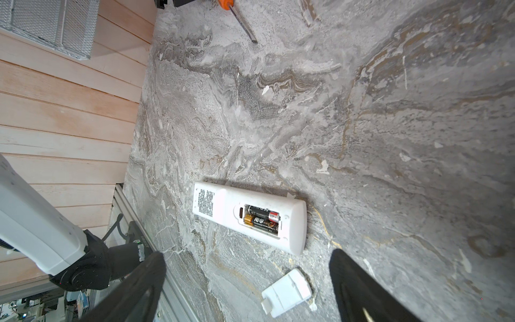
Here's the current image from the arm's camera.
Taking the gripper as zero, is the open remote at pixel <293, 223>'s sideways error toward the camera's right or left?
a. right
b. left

a. right

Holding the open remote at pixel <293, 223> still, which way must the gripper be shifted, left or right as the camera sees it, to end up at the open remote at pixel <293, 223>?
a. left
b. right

b. right

